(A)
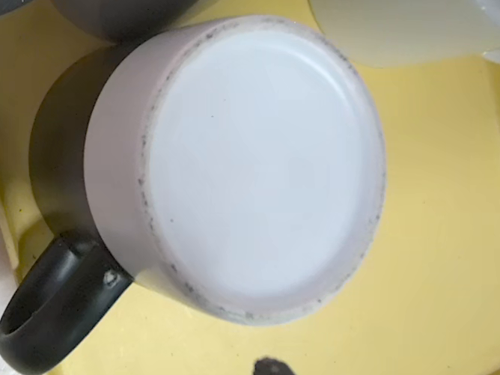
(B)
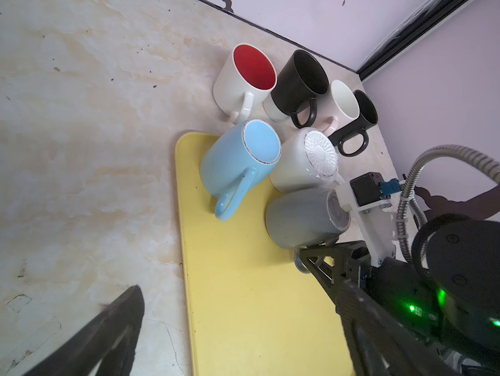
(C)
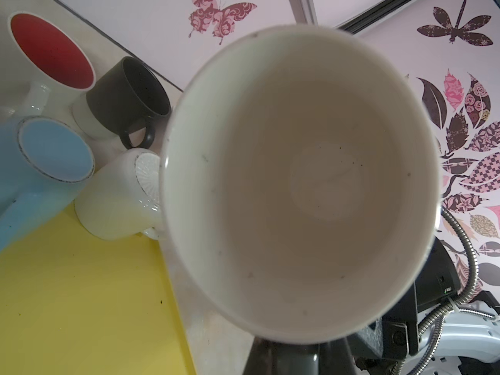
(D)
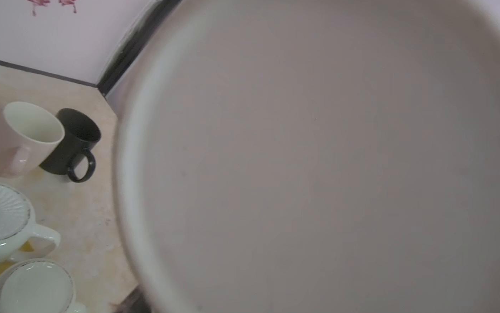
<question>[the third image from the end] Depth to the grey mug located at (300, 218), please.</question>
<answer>Roughly 296 mm.</answer>
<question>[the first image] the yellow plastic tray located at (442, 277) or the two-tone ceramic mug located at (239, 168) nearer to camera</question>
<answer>Pretty sure it's the two-tone ceramic mug.</answer>
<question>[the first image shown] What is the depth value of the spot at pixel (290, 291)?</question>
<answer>The camera is 130 mm from the spot at pixel (290, 291).</answer>
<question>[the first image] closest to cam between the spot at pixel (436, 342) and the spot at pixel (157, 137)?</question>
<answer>That's the spot at pixel (157, 137).</answer>
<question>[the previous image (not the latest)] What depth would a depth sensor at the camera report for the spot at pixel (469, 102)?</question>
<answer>I'd say 648 mm.</answer>
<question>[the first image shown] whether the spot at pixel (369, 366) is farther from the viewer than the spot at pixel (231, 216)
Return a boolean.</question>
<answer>true</answer>
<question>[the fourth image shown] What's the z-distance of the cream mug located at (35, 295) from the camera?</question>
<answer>242 mm or so.</answer>
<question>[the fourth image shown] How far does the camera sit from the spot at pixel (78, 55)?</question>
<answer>It's roughly 668 mm from the lens.</answer>
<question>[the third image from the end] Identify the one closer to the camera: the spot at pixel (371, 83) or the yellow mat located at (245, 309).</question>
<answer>the yellow mat located at (245, 309)</answer>
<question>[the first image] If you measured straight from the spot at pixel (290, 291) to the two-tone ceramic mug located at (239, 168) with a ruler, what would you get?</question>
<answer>My estimate is 31 mm.</answer>
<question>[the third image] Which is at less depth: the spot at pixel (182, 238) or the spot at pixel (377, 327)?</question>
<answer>It looks like the spot at pixel (182, 238) is nearer.</answer>
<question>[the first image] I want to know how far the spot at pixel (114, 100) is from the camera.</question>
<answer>Roughly 121 mm from the viewpoint.</answer>
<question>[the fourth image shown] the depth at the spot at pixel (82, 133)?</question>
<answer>The camera is 470 mm from the spot at pixel (82, 133).</answer>
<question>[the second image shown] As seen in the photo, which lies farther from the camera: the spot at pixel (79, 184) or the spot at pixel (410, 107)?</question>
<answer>The spot at pixel (410, 107) is the farther one.</answer>
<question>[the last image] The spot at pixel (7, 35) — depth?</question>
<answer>506 mm from the camera.</answer>
